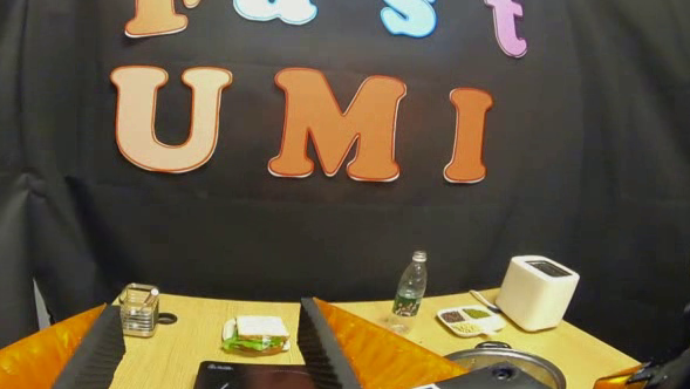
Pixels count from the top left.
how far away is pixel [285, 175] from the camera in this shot 38.1 inches
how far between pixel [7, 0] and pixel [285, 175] 38.1 inches
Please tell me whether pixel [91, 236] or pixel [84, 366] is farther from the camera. pixel [91, 236]
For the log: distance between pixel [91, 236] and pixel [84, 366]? 40.7 inches
